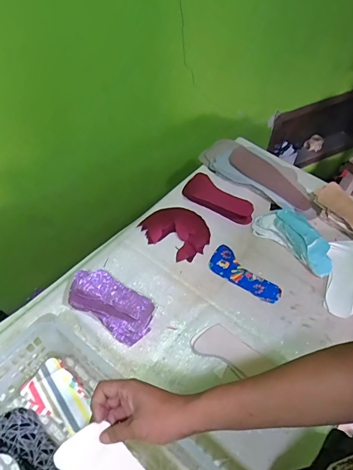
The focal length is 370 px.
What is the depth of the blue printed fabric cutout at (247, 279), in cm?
84.5
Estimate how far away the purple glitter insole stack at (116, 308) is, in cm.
76.6
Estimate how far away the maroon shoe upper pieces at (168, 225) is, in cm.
91.0
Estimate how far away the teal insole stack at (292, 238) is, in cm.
89.9
